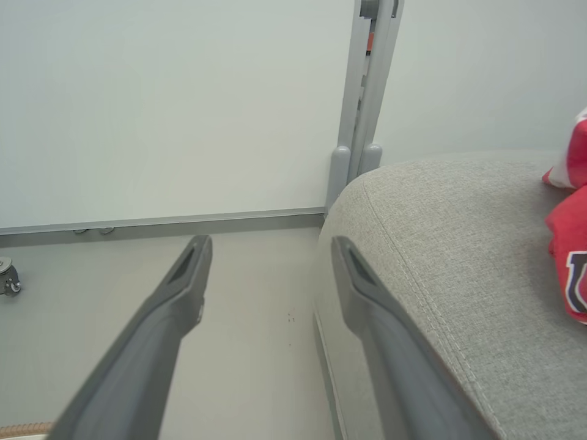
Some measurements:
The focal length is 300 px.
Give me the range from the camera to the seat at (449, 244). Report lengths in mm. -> 266 millimeters
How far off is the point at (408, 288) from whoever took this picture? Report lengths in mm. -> 257 millimeters
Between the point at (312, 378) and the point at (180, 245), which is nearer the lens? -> the point at (312, 378)
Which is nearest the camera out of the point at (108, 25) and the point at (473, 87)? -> the point at (108, 25)
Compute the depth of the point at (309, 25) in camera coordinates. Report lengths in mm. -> 522 millimeters
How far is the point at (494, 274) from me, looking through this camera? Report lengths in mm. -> 234 millimeters
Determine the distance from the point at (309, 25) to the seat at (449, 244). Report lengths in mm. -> 444 millimeters
